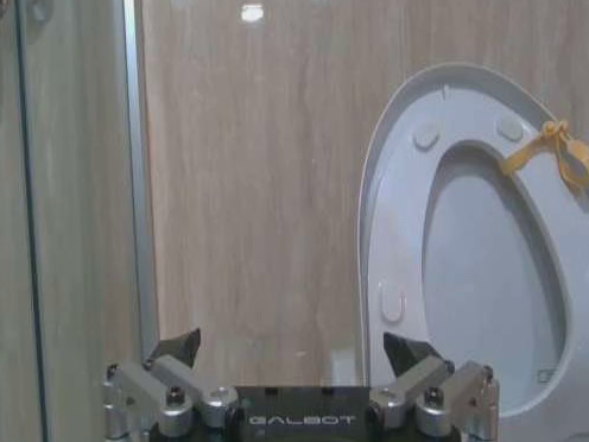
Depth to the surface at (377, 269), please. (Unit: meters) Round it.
The camera is 0.57 meters from the surface at (377, 269).

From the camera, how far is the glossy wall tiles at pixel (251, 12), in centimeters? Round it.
Close to 88 centimeters.

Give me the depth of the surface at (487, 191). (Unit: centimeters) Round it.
64 centimeters or so.

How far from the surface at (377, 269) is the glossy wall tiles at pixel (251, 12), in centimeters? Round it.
Roughly 56 centimeters in a straight line.

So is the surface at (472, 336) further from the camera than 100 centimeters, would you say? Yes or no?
no

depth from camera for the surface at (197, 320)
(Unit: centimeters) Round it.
It's about 85 centimeters away.

